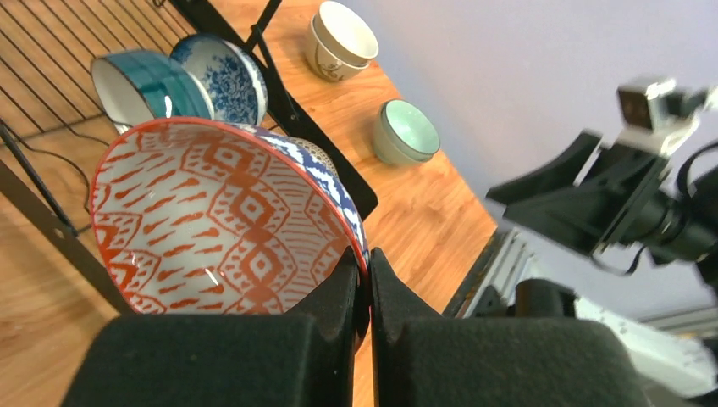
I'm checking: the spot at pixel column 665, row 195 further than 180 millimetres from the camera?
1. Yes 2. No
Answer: 1
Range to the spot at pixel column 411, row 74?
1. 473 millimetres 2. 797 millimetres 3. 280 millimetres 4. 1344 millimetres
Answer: 2
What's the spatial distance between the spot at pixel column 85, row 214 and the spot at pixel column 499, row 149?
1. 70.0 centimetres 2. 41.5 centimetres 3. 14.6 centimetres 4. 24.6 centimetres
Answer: 1
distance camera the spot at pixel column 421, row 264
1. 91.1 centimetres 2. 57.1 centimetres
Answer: 2
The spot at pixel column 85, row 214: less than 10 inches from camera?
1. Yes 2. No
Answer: 2
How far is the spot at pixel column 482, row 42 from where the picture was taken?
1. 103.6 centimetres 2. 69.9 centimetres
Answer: 2
